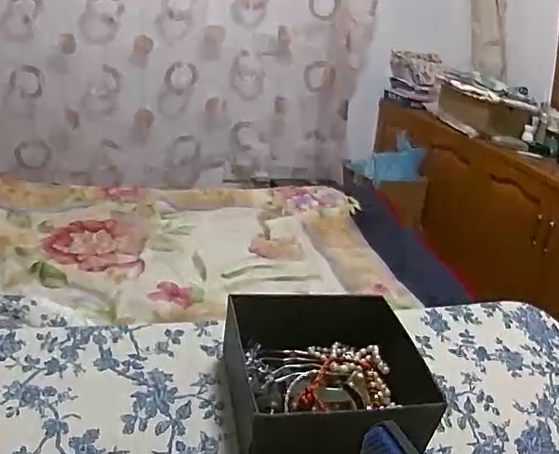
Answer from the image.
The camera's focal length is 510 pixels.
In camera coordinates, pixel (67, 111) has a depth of 1.96 m.
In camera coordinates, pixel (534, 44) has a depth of 1.94 m.
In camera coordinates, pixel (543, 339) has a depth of 0.49 m.
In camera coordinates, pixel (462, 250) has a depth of 1.89 m.
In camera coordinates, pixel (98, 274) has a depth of 1.02 m.
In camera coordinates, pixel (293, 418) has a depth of 0.27 m.
